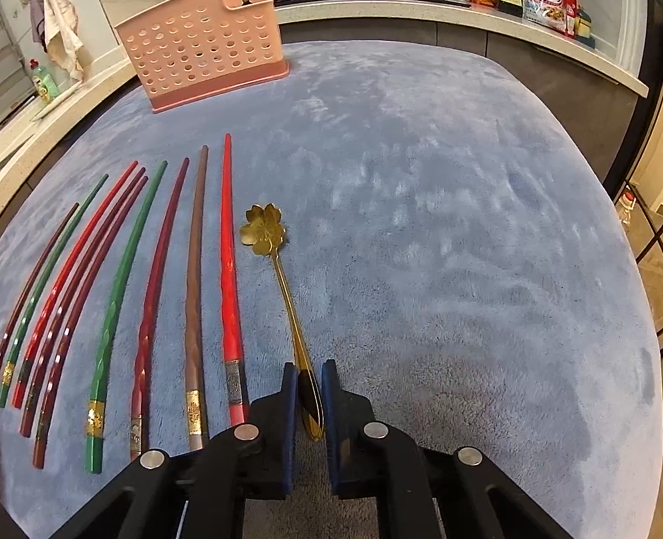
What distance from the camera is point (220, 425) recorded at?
0.369 feet

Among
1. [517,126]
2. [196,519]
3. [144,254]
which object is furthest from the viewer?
[517,126]

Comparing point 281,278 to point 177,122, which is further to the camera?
point 177,122

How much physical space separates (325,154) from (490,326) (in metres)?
0.154

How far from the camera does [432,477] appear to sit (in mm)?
63

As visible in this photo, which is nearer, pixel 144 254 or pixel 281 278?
pixel 281 278

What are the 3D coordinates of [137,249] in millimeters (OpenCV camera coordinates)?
(-129, -16, 175)

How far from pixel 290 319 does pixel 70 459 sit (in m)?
0.154

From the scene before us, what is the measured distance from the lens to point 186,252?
6.62 inches

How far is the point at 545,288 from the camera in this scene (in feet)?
0.442

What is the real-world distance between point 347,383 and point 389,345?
0.080ft

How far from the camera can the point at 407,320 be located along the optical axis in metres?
0.133

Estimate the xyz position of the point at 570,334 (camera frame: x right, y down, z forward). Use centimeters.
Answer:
(12.4, 2.9, 11.9)

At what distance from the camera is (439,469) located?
65 millimetres

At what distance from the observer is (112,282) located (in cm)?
16.2

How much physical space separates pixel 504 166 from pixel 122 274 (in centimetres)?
27.1

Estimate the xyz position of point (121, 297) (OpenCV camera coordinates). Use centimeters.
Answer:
(-12.6, 1.5, 15.2)

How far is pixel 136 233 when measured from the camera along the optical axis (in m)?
0.179

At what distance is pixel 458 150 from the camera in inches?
7.96

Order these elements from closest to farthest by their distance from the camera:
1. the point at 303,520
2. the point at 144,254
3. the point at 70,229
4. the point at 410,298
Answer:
1. the point at 303,520
2. the point at 410,298
3. the point at 144,254
4. the point at 70,229

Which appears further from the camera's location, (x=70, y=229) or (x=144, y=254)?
(x=70, y=229)

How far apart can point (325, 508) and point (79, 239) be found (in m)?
0.265
